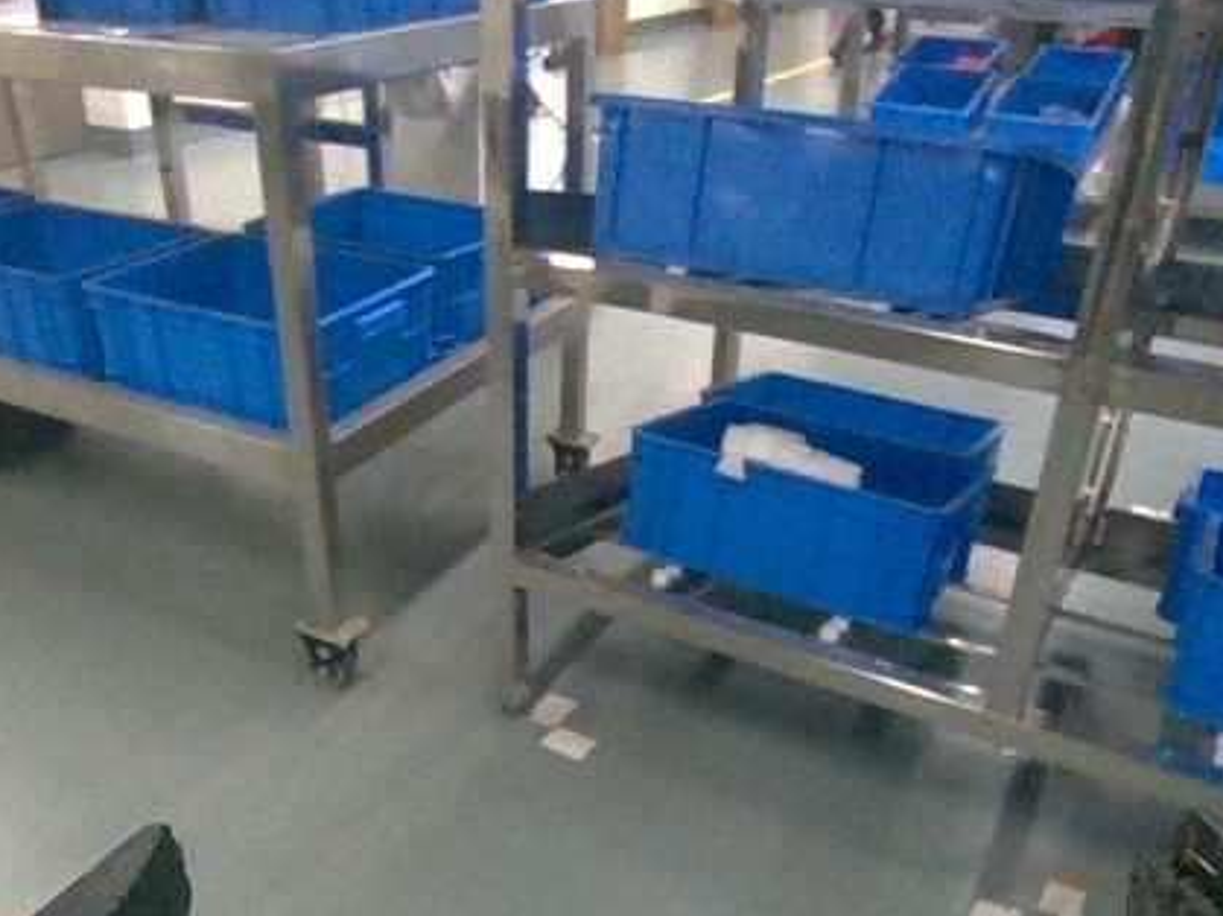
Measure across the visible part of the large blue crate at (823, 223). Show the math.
Physical span: about 16.4 cm
Edges: (815, 285), (838, 120)
Span in the image = sqrt((838 - 815)^2 + (285 - 120)^2) = 167 px
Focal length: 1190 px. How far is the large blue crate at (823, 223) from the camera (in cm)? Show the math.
Distance from the camera = focal length * physical span / span in the image = 1190 * 16.4 / 167 = 116.9 cm
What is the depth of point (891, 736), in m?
1.68
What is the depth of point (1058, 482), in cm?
114.4
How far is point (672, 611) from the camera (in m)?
1.47
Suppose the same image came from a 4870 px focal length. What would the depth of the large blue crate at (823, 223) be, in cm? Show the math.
Distance from the camera = focal length * physical span / span in the image = 4870 * 16.4 / 167 = 478.3 cm
